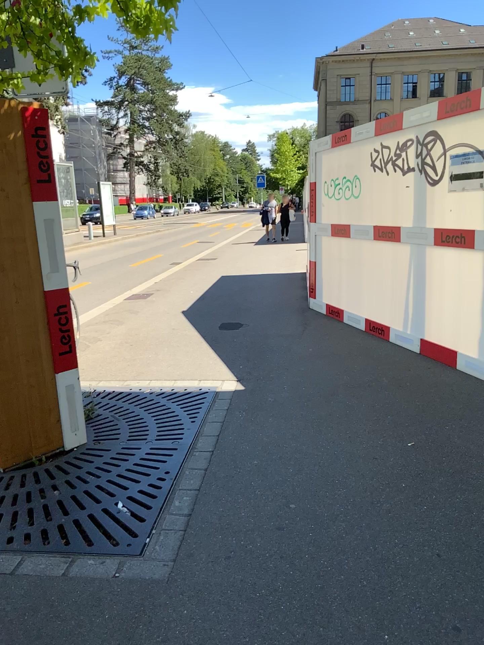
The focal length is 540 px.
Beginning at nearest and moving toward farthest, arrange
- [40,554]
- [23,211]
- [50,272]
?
[40,554] < [23,211] < [50,272]

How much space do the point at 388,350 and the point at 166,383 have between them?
6.75 feet

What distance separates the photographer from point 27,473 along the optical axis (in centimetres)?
304

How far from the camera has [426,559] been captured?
2133 mm

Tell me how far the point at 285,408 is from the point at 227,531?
1487 mm

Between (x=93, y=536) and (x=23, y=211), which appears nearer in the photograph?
(x=93, y=536)

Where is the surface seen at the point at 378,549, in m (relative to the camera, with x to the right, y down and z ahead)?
(0.55, 0.94, 2.20)

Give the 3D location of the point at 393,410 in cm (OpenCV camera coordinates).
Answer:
(101, 61, 361)

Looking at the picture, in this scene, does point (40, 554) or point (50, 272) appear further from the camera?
point (50, 272)

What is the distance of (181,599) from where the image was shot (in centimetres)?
198

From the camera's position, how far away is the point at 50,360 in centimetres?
320

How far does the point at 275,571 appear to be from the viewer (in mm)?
2100

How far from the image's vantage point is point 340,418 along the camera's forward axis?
3539 millimetres

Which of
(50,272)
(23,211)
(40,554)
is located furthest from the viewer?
(50,272)

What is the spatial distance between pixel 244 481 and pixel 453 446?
1227mm

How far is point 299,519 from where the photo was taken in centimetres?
244

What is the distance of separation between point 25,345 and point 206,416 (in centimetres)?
132

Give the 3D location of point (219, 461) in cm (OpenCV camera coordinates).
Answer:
(-13, 80, 305)

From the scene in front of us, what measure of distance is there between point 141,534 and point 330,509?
0.87 m

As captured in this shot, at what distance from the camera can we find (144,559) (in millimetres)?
2225

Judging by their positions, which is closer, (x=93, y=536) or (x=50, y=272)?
(x=93, y=536)

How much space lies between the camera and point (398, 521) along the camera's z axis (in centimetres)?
238

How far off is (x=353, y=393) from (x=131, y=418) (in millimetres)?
1619
